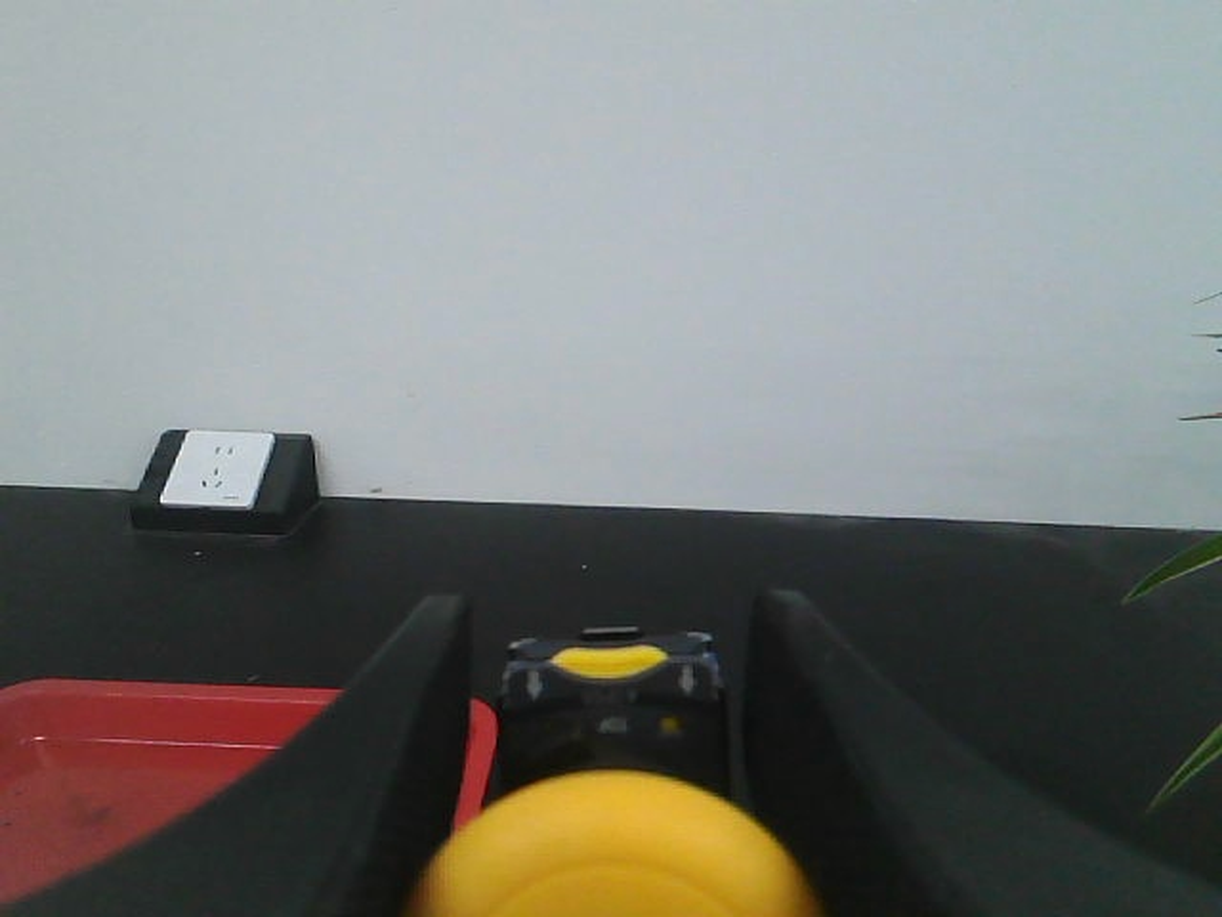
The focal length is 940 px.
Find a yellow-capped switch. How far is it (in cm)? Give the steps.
Position in the image: (611, 841)
Edges: (445, 843), (779, 843)
Span in pixels = 779 - 445 = 334 px
Actual span ≈ 3.2 cm
Depth = focal length × actual span / span in pixels = 940 × 3.2 / 334 = 9.0 cm
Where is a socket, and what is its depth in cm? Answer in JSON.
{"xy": [216, 472], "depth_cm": 90.1}
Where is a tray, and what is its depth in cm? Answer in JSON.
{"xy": [155, 767], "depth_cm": 58.7}
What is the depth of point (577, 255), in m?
0.860
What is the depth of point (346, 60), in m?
0.797
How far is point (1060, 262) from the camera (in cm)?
84.5
